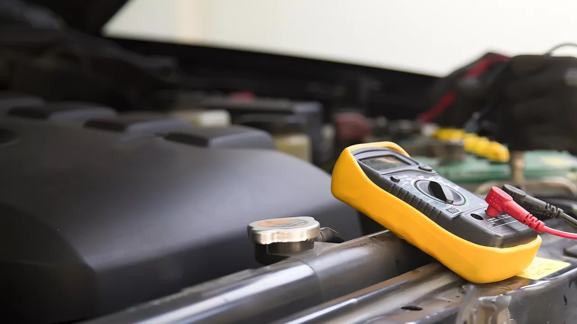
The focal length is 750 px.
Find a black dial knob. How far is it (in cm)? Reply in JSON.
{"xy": [440, 192], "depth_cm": 45.9}
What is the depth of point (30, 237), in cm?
43.0
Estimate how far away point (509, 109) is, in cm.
66.7
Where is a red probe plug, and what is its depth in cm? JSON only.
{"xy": [510, 208], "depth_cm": 44.2}
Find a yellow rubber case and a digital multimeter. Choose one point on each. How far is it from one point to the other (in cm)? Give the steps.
Yellow rubber case: pixel (424, 227), depth ≈ 43.2 cm
Digital multimeter: pixel (433, 213), depth ≈ 43.2 cm
Difference across the image ≈ 1.0 cm
Depth difference = 43.2 - 43.2 = 0.0 cm
Distance = sqrt(difference across the image^2 + depth difference^2) = sqrt(1.0^2 + 0.0^2) = 1.0 cm
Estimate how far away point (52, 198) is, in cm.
46.0
